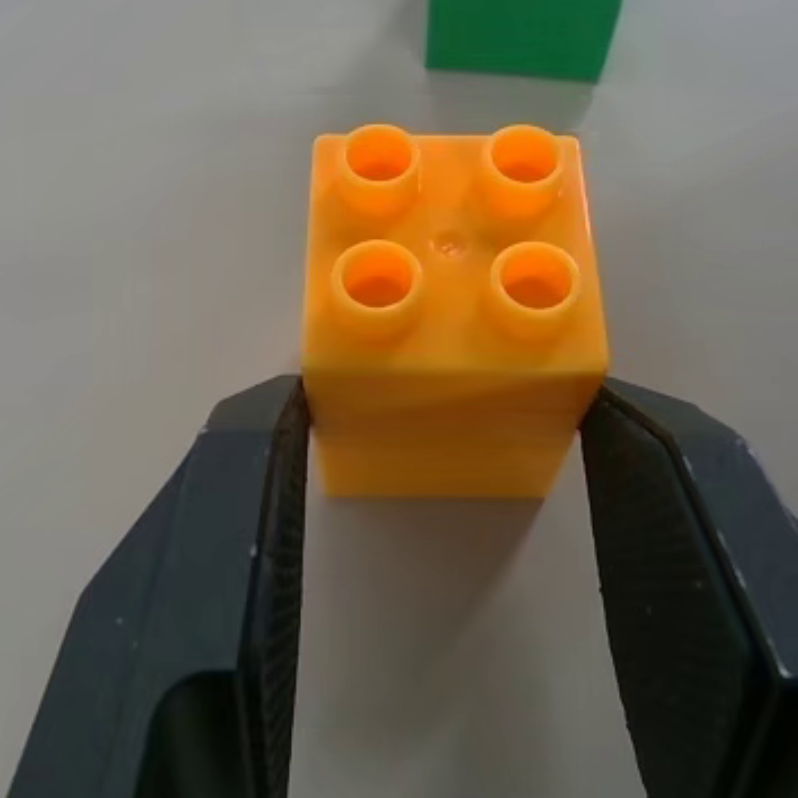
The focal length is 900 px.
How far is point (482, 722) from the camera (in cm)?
10.2
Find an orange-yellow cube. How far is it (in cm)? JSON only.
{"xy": [457, 301], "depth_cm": 9.4}
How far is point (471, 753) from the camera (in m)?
0.101
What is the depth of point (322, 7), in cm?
17.4
